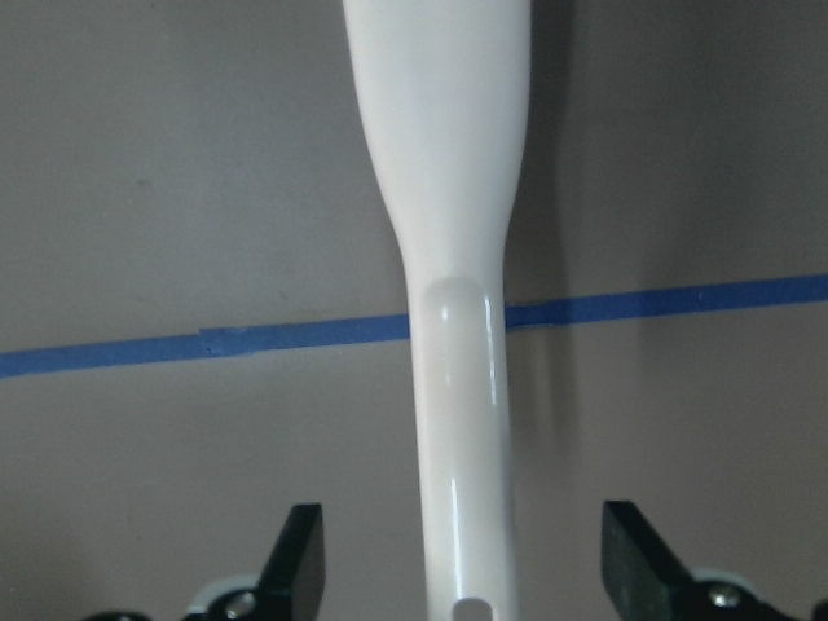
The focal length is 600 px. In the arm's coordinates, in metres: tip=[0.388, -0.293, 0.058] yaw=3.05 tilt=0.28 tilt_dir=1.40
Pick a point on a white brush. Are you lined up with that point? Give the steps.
White brush: at (441, 65)
Where the gripper would land: (462, 531)
Gap right in the picture ~ -0.006 m
Gap up in the picture ~ 0.115 m
Picture right, in the arm's axes = (cos(yaw), sin(yaw)) = (cos(3.05), sin(3.05)) = (-0.996, 0.091)
Picture up, in the arm's axes = (-sin(yaw), cos(yaw)) = (-0.091, -0.996)
Move = gap right * picture right + gap up * picture up = -0.006 * (-0.996, 0.091) + 0.115 * (-0.091, -0.996) = (-0.004, -0.115) m
Target = tip + move = (0.388, -0.293) + (-0.004, -0.115) = (0.384, -0.408) m
Distance to move = sqrt((-0.004)**2 + (-0.115)**2) = 0.115 m
Lined up (within 0.02 m)? 0.115 >= 0.02, so no
